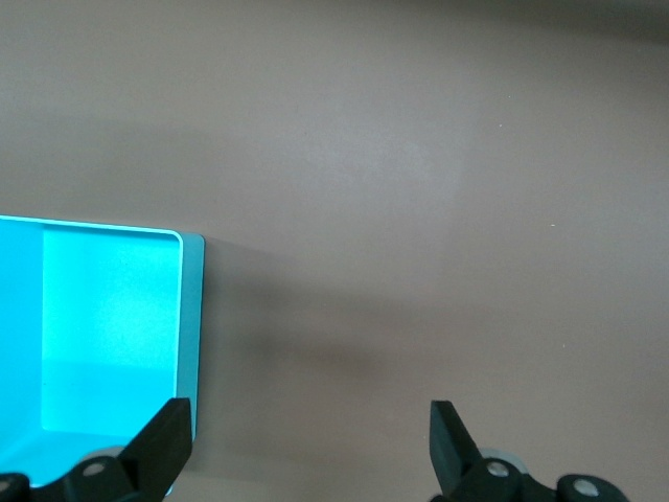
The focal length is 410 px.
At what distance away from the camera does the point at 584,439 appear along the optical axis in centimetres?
58.3

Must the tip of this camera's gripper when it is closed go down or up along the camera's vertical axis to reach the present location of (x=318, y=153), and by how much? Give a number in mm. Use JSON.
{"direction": "up", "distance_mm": 200}

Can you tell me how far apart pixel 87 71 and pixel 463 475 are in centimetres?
64.0

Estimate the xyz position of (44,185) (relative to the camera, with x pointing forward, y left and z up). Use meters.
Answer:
(0.550, 0.402, 0.096)

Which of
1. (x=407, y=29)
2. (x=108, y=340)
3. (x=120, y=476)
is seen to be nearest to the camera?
(x=120, y=476)

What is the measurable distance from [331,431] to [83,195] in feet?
1.575

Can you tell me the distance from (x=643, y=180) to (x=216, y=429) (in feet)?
2.261

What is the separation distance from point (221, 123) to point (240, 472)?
1.628ft

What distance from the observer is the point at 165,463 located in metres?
0.129

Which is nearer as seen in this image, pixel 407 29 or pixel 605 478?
pixel 407 29

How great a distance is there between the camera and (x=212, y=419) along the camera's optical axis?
58.2 centimetres

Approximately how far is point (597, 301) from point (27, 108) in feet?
2.702

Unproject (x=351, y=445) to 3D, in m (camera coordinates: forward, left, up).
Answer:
(0.585, -0.020, -0.275)

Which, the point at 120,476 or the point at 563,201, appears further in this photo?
the point at 563,201

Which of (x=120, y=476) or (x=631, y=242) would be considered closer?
(x=120, y=476)

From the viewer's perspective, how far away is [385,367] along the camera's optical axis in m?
0.573

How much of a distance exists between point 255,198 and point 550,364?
0.475 m

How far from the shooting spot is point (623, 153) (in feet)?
1.780

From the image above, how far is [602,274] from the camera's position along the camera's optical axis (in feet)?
1.834

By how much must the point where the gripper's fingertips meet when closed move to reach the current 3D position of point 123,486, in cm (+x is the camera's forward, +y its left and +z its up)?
(-6.9, 4.0, 0.7)

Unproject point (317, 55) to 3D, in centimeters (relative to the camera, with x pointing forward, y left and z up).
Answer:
(53.2, 2.7, 26.3)

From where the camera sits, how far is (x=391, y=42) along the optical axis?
530 millimetres

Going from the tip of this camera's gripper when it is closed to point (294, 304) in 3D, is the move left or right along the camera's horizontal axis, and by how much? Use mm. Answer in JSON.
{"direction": "left", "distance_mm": 50}

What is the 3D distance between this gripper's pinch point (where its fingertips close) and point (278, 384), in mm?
436

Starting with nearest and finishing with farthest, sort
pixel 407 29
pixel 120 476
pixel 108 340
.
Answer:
pixel 120 476 → pixel 407 29 → pixel 108 340

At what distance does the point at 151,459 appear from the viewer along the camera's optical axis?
118 mm

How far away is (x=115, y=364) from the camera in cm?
57.1
